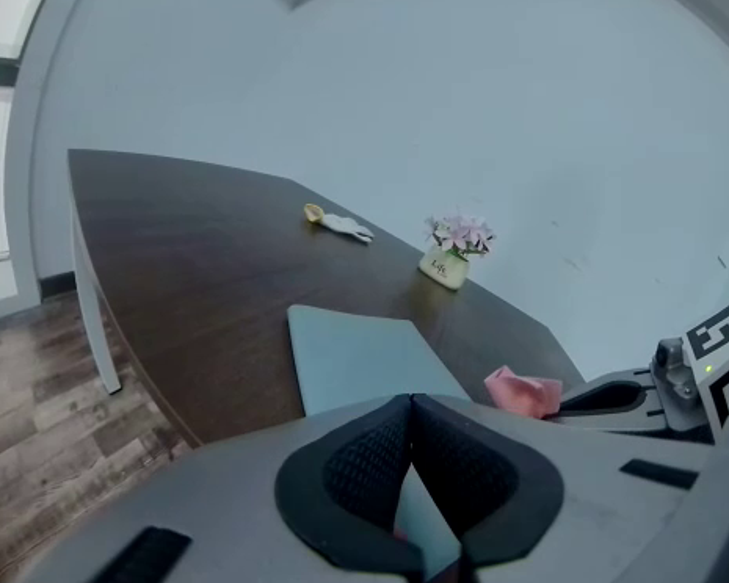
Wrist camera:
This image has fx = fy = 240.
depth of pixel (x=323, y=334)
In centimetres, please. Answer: ~21.6 centimetres.
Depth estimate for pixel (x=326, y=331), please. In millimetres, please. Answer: ~223 millimetres.
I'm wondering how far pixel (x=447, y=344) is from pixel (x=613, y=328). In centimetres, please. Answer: ~84.0 centimetres.
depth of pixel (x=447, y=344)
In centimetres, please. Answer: ~31.7 centimetres.
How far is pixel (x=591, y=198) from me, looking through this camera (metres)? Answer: ~0.542 metres.
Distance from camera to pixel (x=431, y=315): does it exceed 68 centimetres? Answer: Nope.
